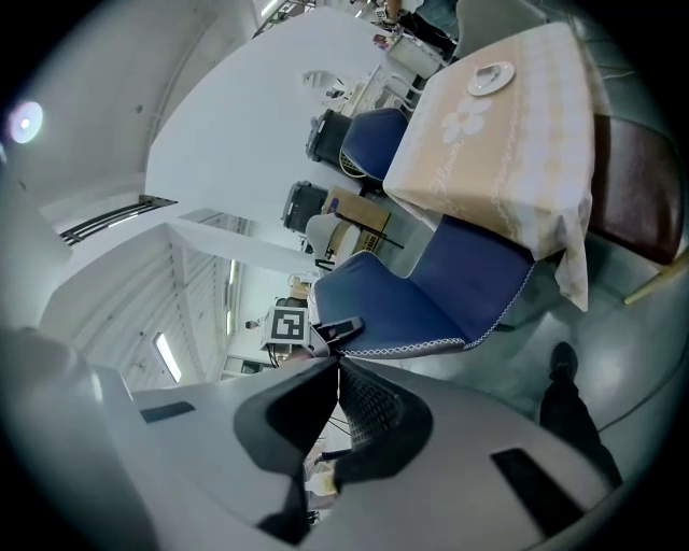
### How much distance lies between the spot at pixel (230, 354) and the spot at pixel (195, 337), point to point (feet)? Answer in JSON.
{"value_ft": 7}

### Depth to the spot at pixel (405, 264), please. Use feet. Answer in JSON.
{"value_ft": 4}

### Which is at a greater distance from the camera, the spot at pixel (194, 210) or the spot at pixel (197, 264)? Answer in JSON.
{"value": "spot at pixel (197, 264)"}

